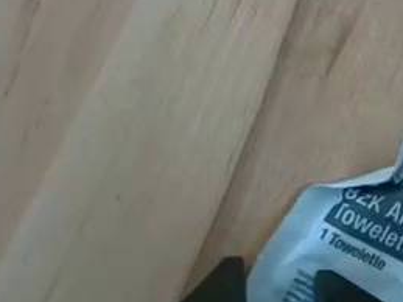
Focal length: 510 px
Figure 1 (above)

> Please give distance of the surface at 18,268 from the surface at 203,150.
Taking depth into account, the surface at 18,268 and the surface at 203,150 are 4.6 cm apart.
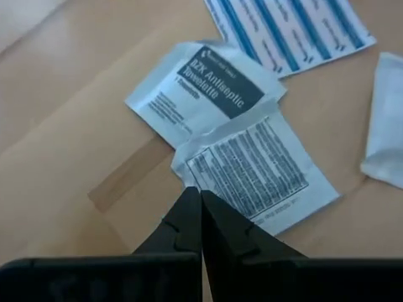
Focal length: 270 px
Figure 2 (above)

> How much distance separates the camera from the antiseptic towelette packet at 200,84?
From the lens, the antiseptic towelette packet at 200,84 is about 12.8 cm away.
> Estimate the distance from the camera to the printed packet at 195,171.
Measured from the camera, the printed packet at 195,171 is 11.8 cm away.
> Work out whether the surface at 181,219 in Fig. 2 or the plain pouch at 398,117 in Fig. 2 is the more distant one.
Of the surface at 181,219 in Fig. 2 and the plain pouch at 398,117 in Fig. 2, the one sitting further away is the plain pouch at 398,117 in Fig. 2.
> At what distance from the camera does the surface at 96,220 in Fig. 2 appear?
The scene depth at the surface at 96,220 in Fig. 2 is 11.3 cm.
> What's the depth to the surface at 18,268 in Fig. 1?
From the lens, the surface at 18,268 in Fig. 1 is about 10.6 cm away.
